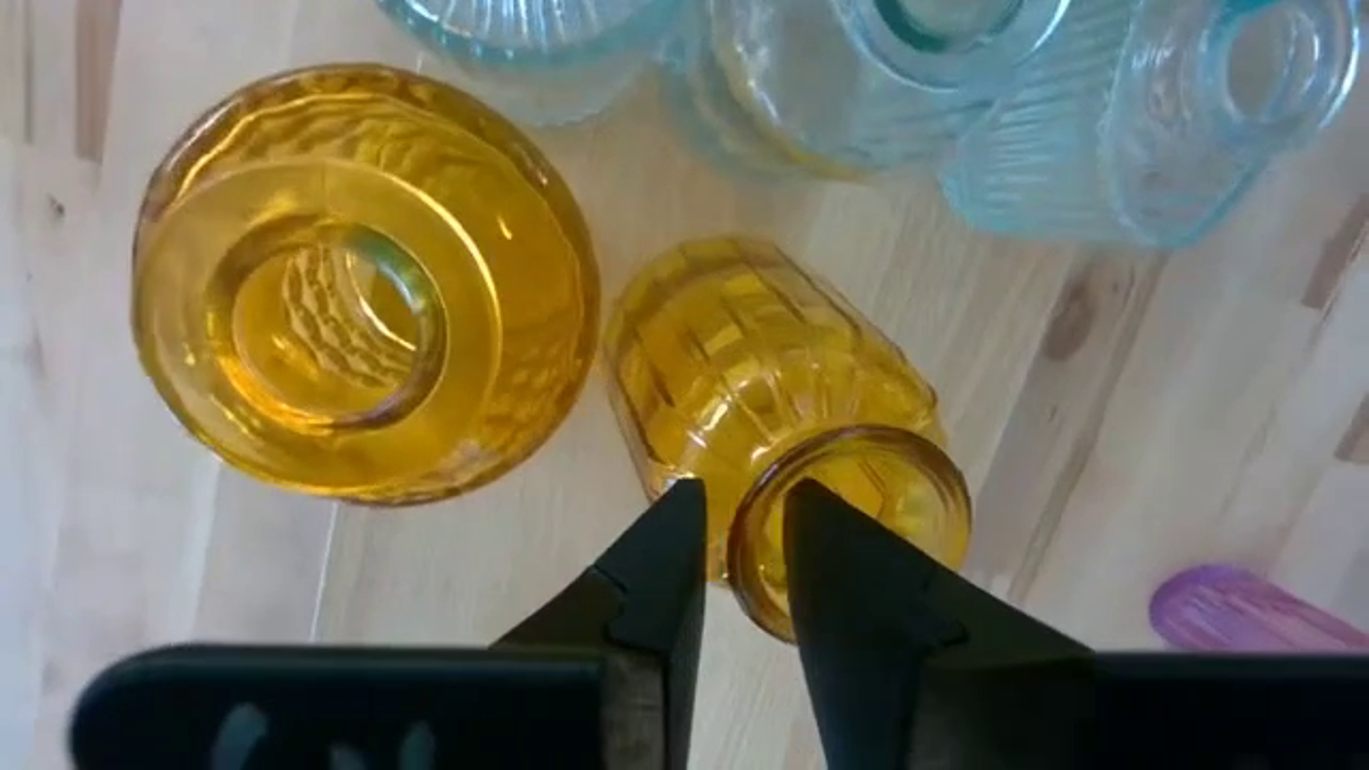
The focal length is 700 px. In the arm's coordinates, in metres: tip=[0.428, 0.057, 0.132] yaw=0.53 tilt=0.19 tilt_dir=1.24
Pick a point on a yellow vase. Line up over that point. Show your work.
Yellow vase: at (368, 279)
Spot straight below the gripper: (753, 511)
Offset right in the picture ≈ -0.054 m
Offset up in the picture ≈ 0.037 m
Picture right, in the arm's axes = (cos(yaw), sin(yaw)) = (cos(0.53), sin(0.53)) = (0.863, 0.506)
Picture up, in the arm's axes = (-sin(yaw), cos(yaw)) = (-0.506, 0.863)
Move = offset right * picture right + offset up * picture up = -0.054 * (0.863, 0.506) + 0.037 * (-0.506, 0.863) = (-0.065, 0.005) m
New position = tip + move = (0.428, 0.057) + (-0.065, 0.005) = (0.363, 0.062) m
Length of the move = sqrt((-0.065)^2 + 0.005^2) = 0.065 m
Lined up to begin with (within 0.02 m)? 0.065 >= 0.02, so no
